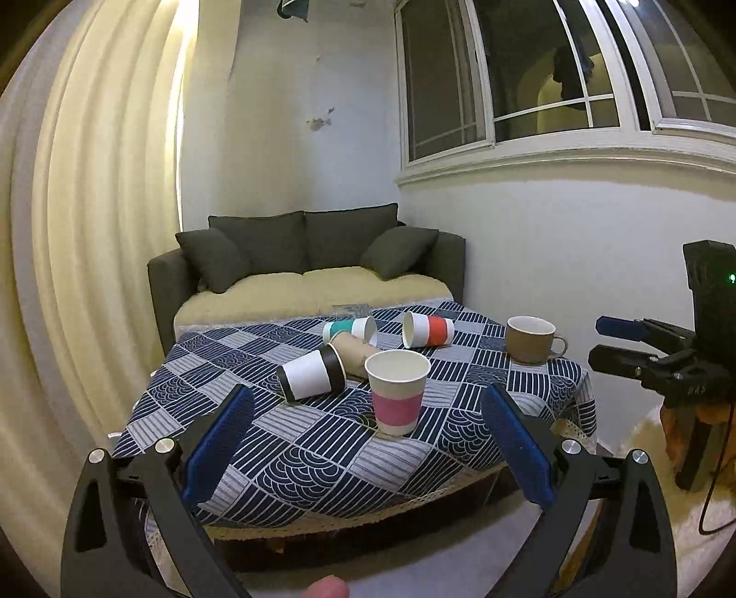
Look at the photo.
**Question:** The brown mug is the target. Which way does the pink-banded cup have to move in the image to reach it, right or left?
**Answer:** right

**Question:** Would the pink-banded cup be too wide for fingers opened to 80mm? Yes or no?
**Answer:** no

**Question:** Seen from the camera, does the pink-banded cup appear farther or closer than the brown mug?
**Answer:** closer

